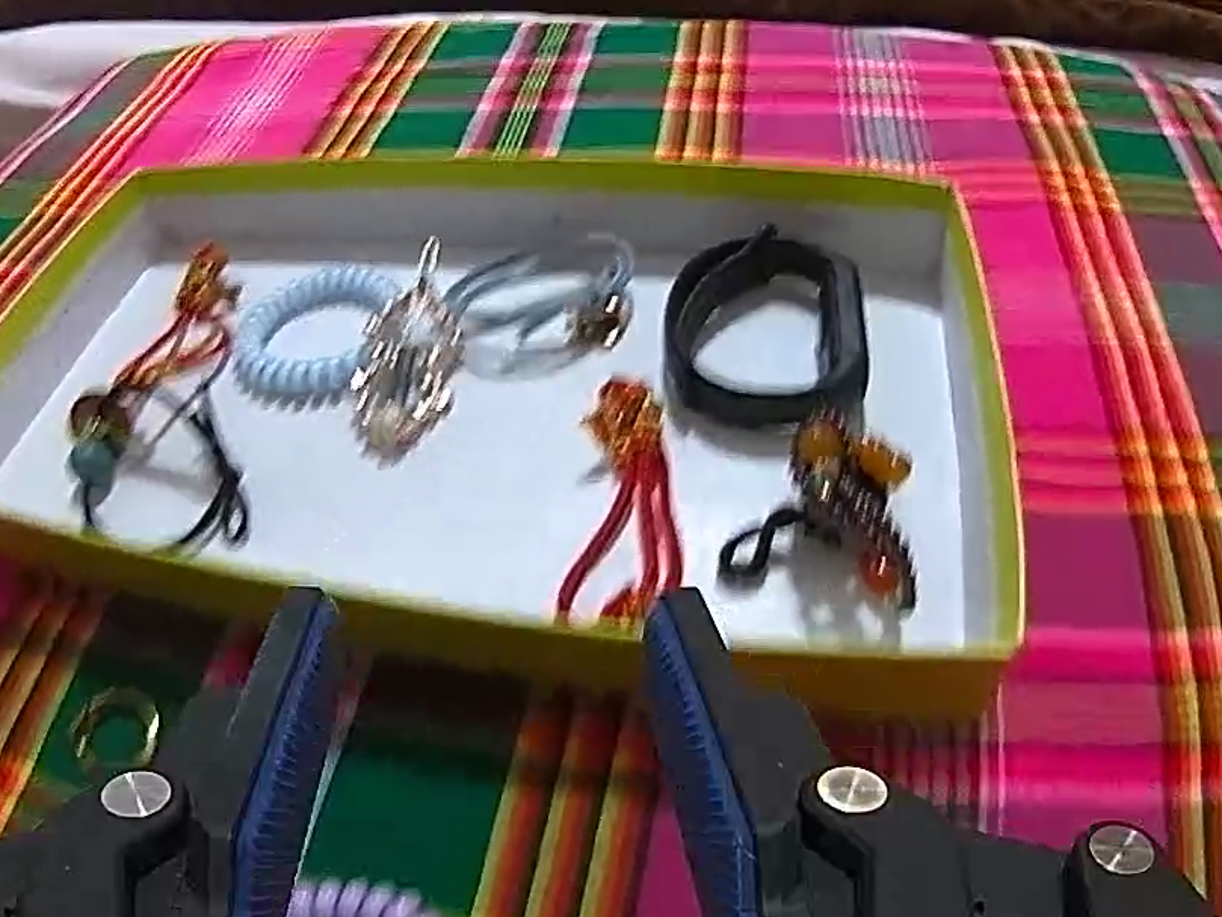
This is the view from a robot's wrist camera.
Query: Find the true width of the black wristband @ <746, 265>. Give it in centimeters. Tell me briefly.
Result: The black wristband @ <746, 265> has a width of 5.2 cm.
Query: I want to know how far the tray is from the camera. Give it in centimeters. Tell me briefly.
Result: The distance between the lens and the tray is 21.7 cm.
Query: If I drew a straight line from the tray @ <444, 552> to the black wristband @ <746, 265>, how long would it be, in centimeters? Tell me briefly.
Result: The vector from the tray @ <444, 552> to the black wristband @ <746, 265> has a length of 11.7 cm.
Query: Say the depth of the black wristband @ <746, 265>. Give it in centimeters. Tell me briefly.
Result: The z-distance from the camera to the black wristband @ <746, 265> is 25.4 cm.
